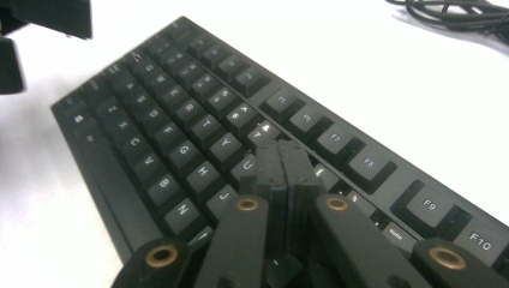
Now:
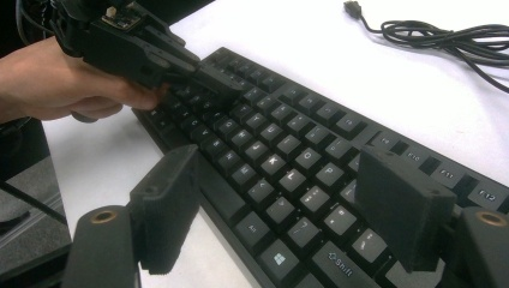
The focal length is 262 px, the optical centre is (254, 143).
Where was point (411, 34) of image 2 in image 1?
[446, 9]
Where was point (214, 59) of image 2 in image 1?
[170, 35]
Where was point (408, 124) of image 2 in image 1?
[449, 156]
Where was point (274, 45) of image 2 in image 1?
[255, 14]
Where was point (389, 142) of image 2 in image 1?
[437, 207]
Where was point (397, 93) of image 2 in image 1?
[430, 102]
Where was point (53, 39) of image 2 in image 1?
out of view
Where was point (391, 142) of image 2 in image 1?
[441, 207]
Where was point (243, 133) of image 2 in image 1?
[205, 169]
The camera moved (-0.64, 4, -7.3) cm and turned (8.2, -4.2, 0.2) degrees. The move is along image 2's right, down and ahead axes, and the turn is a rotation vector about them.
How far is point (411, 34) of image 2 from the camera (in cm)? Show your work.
In image 1: (446, 9)
Lens distortion: small
Without the rotation = (446, 9) rotated by (-8.2, 4.2, -0.2) degrees = (463, 47)
Disparity in x = 463 - 411 = 52 px
Pixels from centre = 463 - 254 = 209 px
Depth = (focal length * move right - pixels from centre * move ahead) / disparity = (262 * (-0.64) - 209 * (-7.3)) / 52 = (-167.68 - (-1525.7)) / 52 = 1358.02 / 52 = 26.1 cm
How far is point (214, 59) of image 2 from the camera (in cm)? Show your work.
In image 1: (170, 35)
Lens distortion: small
Without the rotation = (170, 35) rotated by (-8.2, 4.2, -0.2) degrees = (194, 79)
Disparity in x = 194 - 214 = -20 px
Pixels from centre = 194 - 254 = -60 px
Depth = (focal length * move right - pixels from centre * move ahead) / disparity = (262 * (-0.64) - (-60) * (-7.3)) / (-20) = (-167.68 - 438) / (-20) = -605.68 / (-20) = 30.3 cm
